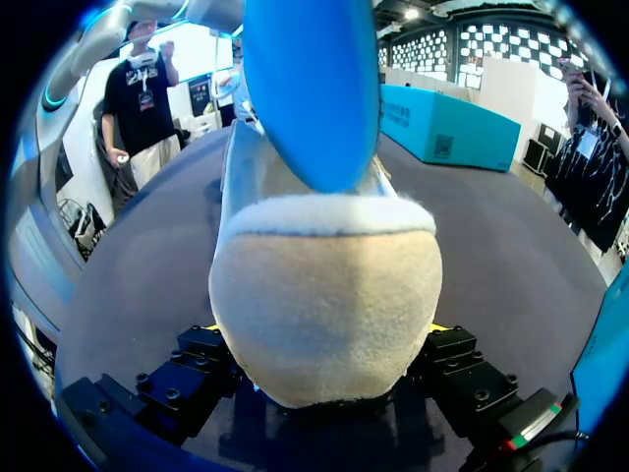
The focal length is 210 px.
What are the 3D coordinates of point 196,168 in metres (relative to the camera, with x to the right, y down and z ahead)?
(-0.295, -0.164, 0.373)

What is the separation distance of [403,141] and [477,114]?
7.17 inches

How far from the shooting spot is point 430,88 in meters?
4.716

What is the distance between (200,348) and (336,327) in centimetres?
5.8

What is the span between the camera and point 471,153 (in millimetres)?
329

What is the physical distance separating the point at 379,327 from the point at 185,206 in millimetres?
319

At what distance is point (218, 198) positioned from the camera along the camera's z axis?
0.869 ft

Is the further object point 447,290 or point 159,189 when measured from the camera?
point 159,189

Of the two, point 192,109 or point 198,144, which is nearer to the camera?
point 198,144

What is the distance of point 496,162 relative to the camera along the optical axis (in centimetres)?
34.6

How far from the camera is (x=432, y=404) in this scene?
0.090 meters

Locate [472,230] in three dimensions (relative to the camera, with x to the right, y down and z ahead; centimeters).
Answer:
(17.2, -1.4, 20.4)

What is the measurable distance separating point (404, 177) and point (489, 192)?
0.558ft

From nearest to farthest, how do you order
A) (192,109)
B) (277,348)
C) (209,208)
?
(277,348), (209,208), (192,109)

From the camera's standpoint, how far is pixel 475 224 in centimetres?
21.2

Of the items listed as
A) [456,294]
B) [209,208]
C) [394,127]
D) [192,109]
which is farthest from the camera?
[192,109]

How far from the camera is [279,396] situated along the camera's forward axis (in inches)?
2.24

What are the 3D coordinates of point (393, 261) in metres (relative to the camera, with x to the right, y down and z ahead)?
(0.018, 0.005, 0.054)

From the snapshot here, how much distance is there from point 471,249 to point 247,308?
8.60 inches

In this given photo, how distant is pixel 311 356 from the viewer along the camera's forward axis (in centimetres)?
5.1

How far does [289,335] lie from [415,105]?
1.416 feet

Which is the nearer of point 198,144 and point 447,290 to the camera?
point 447,290

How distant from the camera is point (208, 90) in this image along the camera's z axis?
10.152ft
